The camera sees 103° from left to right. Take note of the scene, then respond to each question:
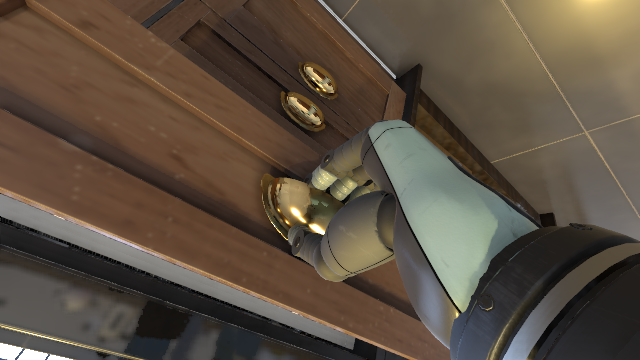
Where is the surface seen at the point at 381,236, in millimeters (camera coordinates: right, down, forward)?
(24, 22, 98)

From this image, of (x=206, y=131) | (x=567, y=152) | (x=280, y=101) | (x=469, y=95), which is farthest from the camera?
(x=567, y=152)

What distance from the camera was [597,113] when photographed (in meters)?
0.775

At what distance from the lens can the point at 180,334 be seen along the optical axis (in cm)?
23.1

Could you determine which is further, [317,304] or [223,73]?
[223,73]

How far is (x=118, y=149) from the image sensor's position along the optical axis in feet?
0.499

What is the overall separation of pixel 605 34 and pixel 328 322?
3.058 feet

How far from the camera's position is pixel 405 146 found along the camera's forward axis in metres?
0.109

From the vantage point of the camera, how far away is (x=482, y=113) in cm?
88.4

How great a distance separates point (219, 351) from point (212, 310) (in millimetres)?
52

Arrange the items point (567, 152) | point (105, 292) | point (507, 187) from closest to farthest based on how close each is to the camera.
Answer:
point (105, 292), point (567, 152), point (507, 187)

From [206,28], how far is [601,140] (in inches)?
46.87

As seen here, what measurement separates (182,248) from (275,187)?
69 millimetres

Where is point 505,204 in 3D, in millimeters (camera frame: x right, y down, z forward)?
(55, 7, 76)

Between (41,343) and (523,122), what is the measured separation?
1.528 metres

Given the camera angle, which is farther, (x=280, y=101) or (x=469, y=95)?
(x=469, y=95)

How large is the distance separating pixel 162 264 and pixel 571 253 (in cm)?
35.3

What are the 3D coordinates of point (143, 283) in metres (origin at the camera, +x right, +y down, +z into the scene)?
(-0.178, 0.104, 0.259)

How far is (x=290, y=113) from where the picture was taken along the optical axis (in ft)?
1.499

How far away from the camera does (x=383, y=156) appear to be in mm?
114

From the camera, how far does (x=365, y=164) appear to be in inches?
4.96

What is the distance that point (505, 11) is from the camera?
2.108 feet

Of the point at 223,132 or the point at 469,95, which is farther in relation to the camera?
the point at 469,95
